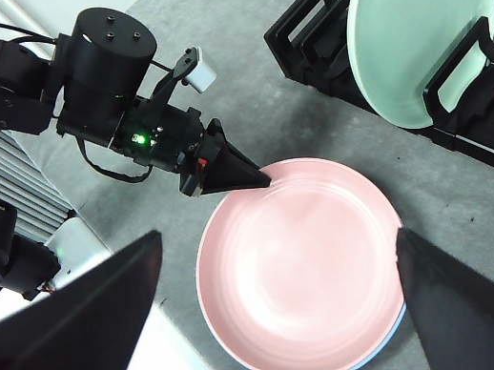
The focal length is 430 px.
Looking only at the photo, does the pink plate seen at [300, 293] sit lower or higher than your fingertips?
lower

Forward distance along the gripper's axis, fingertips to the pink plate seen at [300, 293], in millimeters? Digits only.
229

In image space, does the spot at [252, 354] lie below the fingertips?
yes

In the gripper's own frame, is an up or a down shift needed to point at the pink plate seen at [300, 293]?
down

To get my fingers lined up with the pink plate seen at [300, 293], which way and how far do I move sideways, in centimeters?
right 2.2

